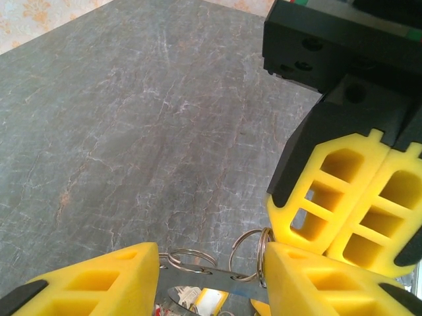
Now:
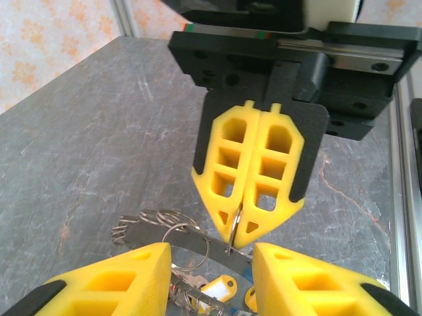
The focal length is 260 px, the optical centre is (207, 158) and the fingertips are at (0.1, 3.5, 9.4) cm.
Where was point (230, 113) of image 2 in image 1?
[344, 141]
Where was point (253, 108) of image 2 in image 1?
[380, 143]
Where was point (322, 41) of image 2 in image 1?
out of view
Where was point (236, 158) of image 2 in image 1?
[328, 195]
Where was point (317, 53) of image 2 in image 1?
out of view
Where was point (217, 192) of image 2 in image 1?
[295, 231]
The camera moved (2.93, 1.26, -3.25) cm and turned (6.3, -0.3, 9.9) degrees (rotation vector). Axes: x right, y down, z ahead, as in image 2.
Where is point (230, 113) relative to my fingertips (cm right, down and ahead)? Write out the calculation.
In image 1: (344, 141)
Lens distortion: small
Without the rotation = (344, 141) rotated by (-6.3, 0.3, -9.9) degrees = (342, 146)
Parallax in x = 342 − 230 = 112 px
Pixels from centre = 342 − 207 = 135 px
Depth = (focal length × move right − pixels from centre × move ahead) ÷ parallax = (260 × 2.93 − 135 × (-3.25)) ÷ 112 = (761.8 − (-438.75)) ÷ 112 = 1200.55 ÷ 112 = 10.7 cm
Right of the camera = (x − centre x) × depth ÷ focal length = (230 − 207) × 10.7 ÷ 260 = 0.9 cm
Down from the camera = (y − centre y) × depth ÷ focal length = (113 − 158) × 10.7 ÷ 260 = -1.9 cm
Offset = (right, down, depth) − fingertips = (0.9, -1.9, 10.7) − (0.1, 3.5, 9.4) = (0.8, -5.4, 1.3) cm
Is that point where the fingertips would close? no
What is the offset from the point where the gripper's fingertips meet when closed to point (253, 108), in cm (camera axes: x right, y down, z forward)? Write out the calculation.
In image 1: (380, 143)
Lens distortion: small
Without the rotation = (380, 143) rotated by (-6.3, 0.3, -9.9) degrees = (378, 142)
Parallax in x = 378 − 253 = 125 px
Pixels from centre = 378 − 207 = 171 px
Depth = (focal length × move right − pixels from centre × move ahead) ÷ parallax = (260 × 2.93 − 171 × (-3.25)) ÷ 125 = (761.8 − (-555.75)) ÷ 125 = 1317.55 ÷ 125 = 10.5 cm
Right of the camera = (x − centre x) × depth ÷ focal length = (253 − 207) × 10.5 ÷ 260 = 1.9 cm
Down from the camera = (y − centre y) × depth ÷ focal length = (108 − 158) × 10.5 ÷ 260 = -2.0 cm
Offset = (right, down, depth) − fingertips = (1.9, -2.0, 10.5) − (0.1, 3.5, 9.4) = (1.8, -5.5, 1.1) cm
Is that point where the fingertips would close? no
